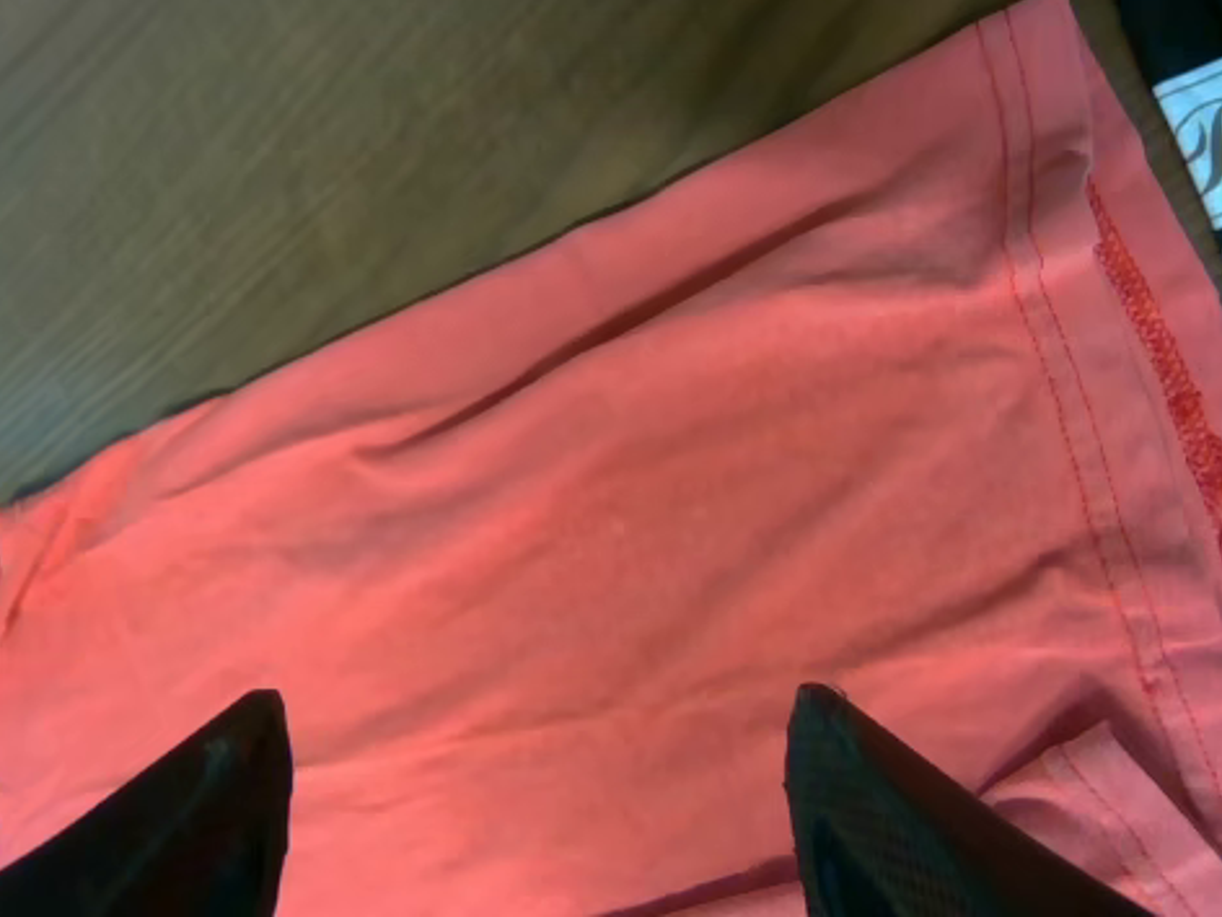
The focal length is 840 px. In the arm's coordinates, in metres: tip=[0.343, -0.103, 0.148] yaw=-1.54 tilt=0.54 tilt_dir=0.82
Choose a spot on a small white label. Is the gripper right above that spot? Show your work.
Small white label: pixel (1210, 102)
Where the gripper would land: (753, 539)
Gap right in the picture ≈ 0.101 m
Gap up in the picture ≈ 0.108 m
Picture right, in the arm's axes = (cos(yaw), sin(yaw)) = (cos(-1.54), sin(-1.54)) = (0.031, -1.000)
Picture up, in the arm's axes = (-sin(yaw), cos(yaw)) = (1.000, 0.031)
Move = gap right × picture right + gap up × picture up = 0.101 × (0.031, -1.000) + 0.108 × (1.000, 0.031) = (0.111, -0.098) m
Goal = tip + move = (0.343, -0.103) + (0.111, -0.098) = (0.454, -0.201) m
Distance to move = √(0.111² + (-0.098)²) = 0.148 m
Lined up (within 0.02 m)? 0.148 ≥ 0.02, so no
